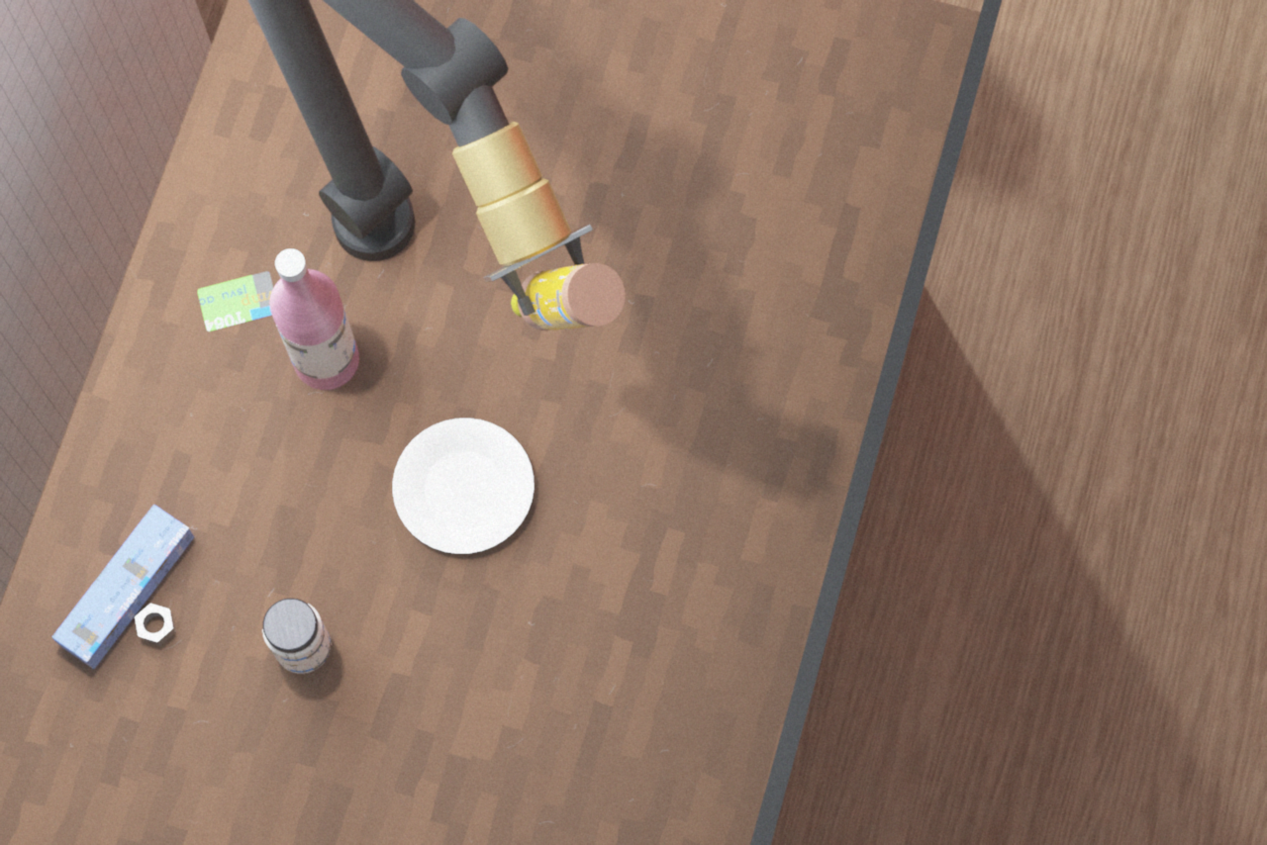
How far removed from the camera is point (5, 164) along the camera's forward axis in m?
3.15

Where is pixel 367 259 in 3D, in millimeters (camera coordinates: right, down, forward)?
(-310, -190, 2954)

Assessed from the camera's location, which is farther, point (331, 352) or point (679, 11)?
point (679, 11)

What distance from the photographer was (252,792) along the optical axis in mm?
2771

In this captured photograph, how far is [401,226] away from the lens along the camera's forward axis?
2.94 m

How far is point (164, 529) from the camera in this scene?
282.5 cm

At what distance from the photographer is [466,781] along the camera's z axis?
2772 mm

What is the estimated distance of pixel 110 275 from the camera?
367.4 centimetres

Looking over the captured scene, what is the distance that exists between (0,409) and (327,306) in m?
0.83

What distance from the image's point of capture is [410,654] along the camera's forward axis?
281.7 centimetres

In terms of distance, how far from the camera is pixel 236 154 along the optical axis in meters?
3.01

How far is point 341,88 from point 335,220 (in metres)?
0.29

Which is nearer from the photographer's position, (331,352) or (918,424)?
(331,352)

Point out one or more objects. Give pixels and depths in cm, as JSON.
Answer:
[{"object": "box", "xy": [123, 587], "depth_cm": 280.5}, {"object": "bottle", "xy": [313, 324], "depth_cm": 272.8}]

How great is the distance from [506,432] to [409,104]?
436 mm

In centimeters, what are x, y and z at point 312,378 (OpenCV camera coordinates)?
(-36.5, -5.0, 288.0)

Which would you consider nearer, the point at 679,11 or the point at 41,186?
the point at 679,11

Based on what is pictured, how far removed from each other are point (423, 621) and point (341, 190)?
0.49 metres
